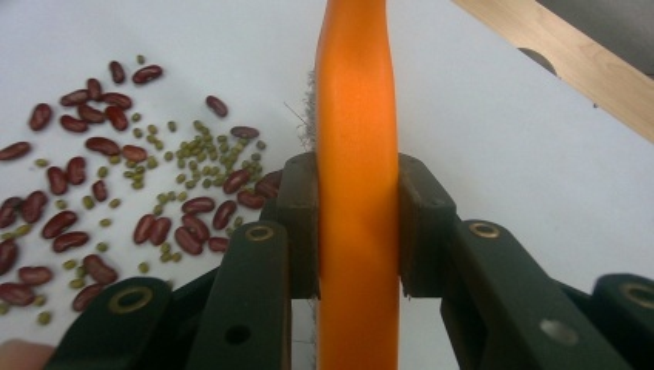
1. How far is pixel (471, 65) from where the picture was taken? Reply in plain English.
Pixel (471, 65) is at a depth of 24.9 centimeters.
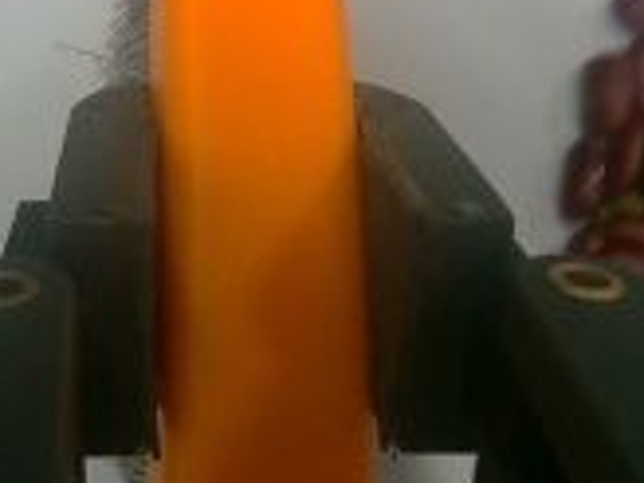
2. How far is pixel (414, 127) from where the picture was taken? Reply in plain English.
Pixel (414, 127) is at a depth of 9.5 centimeters.
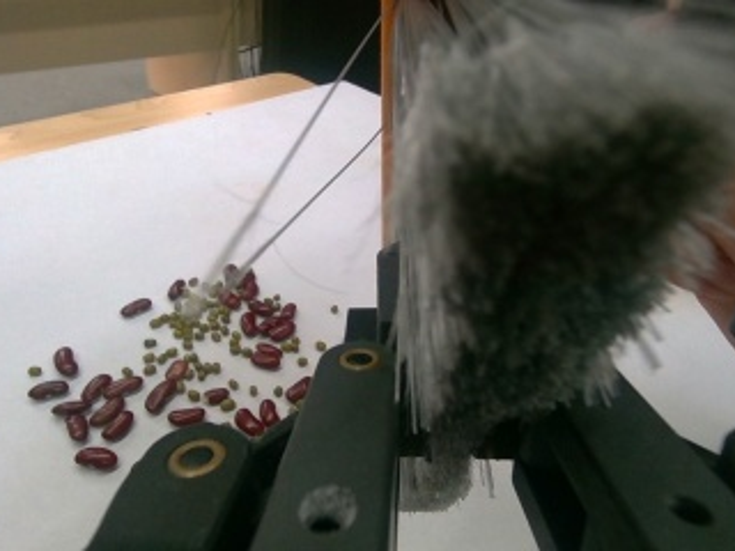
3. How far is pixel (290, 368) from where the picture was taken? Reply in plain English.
Pixel (290, 368) is at a depth of 25.9 centimeters.
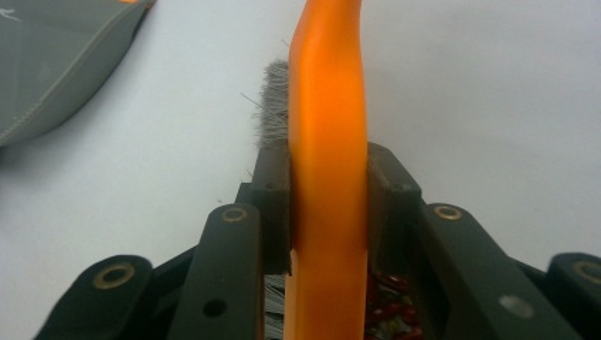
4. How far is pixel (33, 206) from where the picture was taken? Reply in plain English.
Pixel (33, 206) is at a depth of 20.2 centimeters.
